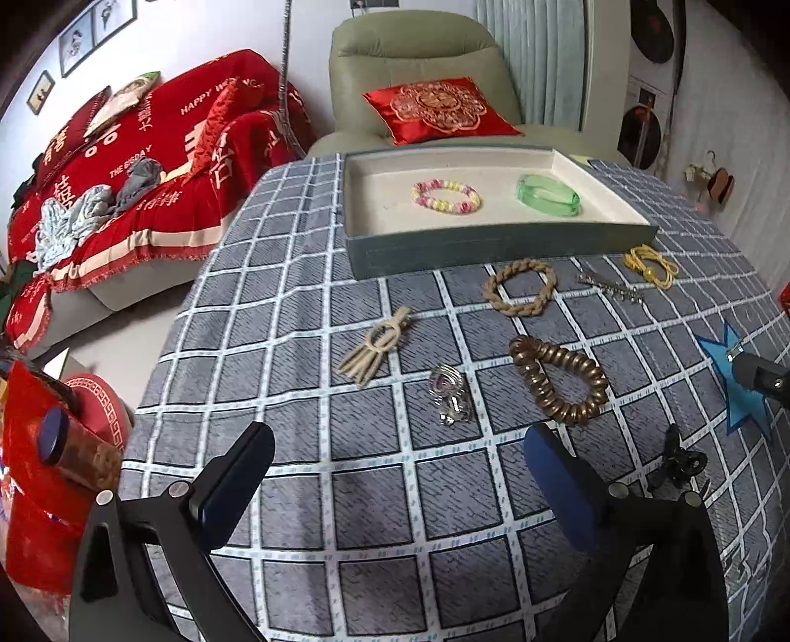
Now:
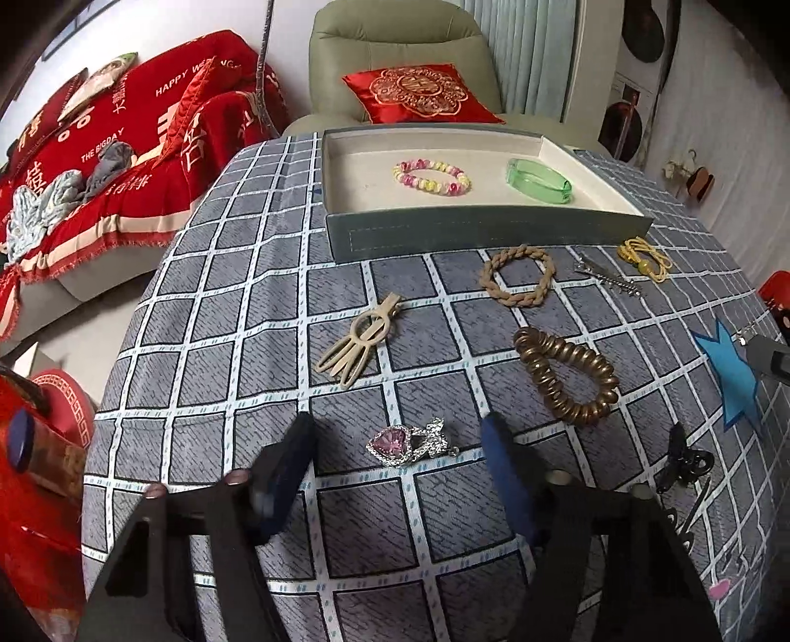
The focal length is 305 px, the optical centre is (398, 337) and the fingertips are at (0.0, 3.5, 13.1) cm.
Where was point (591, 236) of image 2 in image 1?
[596, 246]
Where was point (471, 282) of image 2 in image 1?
[476, 295]
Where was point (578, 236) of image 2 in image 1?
[583, 247]
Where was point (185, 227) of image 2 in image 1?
[219, 245]
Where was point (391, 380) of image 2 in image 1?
[399, 381]
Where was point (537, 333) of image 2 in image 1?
[533, 340]
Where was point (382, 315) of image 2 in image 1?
[394, 325]
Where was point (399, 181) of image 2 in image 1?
[414, 202]
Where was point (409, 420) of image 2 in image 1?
[413, 415]
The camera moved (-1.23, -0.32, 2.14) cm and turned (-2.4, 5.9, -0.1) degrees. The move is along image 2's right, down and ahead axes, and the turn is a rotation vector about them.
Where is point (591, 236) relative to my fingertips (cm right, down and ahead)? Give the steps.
Same point in image 1: (596, 246)
Lens distortion: significant, but it mostly cancels in the depth
Without the rotation = (596, 246) rotated by (2.4, -5.9, 0.1) degrees = (556, 238)
Parallax in x = 556 − 591 = -35 px
Pixels from centre = 556 − 398 = 158 px
Depth = (focal length × move right − pixels from centre × move ahead) ÷ parallax = (305 × (-1.23) − 158 × 2.14) ÷ (-35) = (-375.15 − 338.12) ÷ (-35) = -713.27 ÷ (-35) = 20.4 cm
Right of the camera ≈ 15.8 cm
Down from the camera ≈ -8.3 cm
From the fingertips = (right, down, depth) − fingertips = (15.8, -8.3, 20.4) − (0.0, 3.5, 13.1) = (15.8, -11.8, 7.3) cm
Between the fingers? no
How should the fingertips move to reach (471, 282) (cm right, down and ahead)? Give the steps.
Same point in image 1: (476, 295)
Lens distortion: small
Without the rotation = (476, 295) rotated by (2.4, -5.9, 0.1) degrees = (444, 283)
Parallax in x = 444 − 471 = -27 px
Pixels from centre = 444 − 398 = 46 px
Depth = (focal length × move right − pixels from centre × move ahead) ÷ parallax = (305 × (-1.23) − 46 × 2.14) ÷ (-27) = (-375.15 − 98.44) ÷ (-27) = -473.59 ÷ (-27) = 17.5 cm
Right of the camera ≈ 4.3 cm
Down from the camera ≈ -3.3 cm
From the fingertips = (right, down, depth) − fingertips = (4.3, -3.3, 17.5) − (0.0, 3.5, 13.1) = (4.3, -6.8, 4.4) cm
Between the fingers? no
